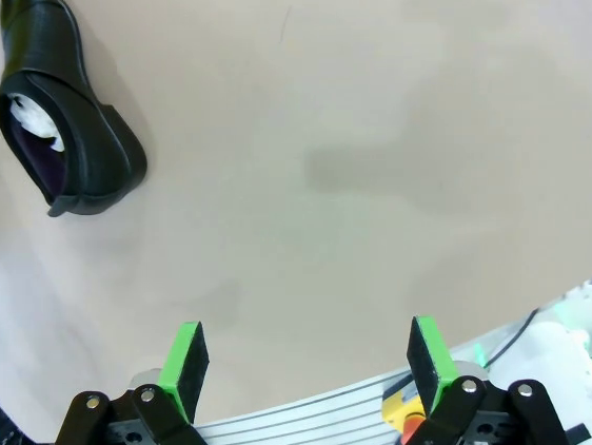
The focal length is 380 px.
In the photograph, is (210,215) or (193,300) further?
(193,300)

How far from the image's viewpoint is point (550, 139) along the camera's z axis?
0.803ft

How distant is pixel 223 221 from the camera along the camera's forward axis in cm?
32.4

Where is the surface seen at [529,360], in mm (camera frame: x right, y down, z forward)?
(301, 180, 409)

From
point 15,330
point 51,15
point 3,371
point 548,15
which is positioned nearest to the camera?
point 548,15

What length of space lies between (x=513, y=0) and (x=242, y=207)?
0.892ft

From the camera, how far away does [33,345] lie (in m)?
0.468

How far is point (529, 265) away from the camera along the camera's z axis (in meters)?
0.284

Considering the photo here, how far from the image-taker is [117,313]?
39.4 centimetres

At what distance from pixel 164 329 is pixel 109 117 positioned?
0.740ft

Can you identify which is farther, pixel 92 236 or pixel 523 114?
pixel 92 236

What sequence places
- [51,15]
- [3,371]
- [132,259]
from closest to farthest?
[51,15] → [132,259] → [3,371]

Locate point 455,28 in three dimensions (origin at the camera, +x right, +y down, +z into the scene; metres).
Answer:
(0.114, -0.138, 0.233)

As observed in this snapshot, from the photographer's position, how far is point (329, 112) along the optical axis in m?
0.274

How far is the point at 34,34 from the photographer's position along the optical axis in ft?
0.782

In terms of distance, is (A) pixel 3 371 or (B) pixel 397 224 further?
(A) pixel 3 371

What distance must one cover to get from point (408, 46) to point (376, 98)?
0.148 ft

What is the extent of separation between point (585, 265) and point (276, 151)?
29.0 cm

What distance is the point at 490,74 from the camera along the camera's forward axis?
23.9cm

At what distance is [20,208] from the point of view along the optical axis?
373 millimetres

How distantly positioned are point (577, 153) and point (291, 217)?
24.3 centimetres

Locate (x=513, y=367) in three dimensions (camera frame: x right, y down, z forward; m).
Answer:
(0.286, 0.193, 0.423)

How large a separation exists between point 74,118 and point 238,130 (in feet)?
0.421
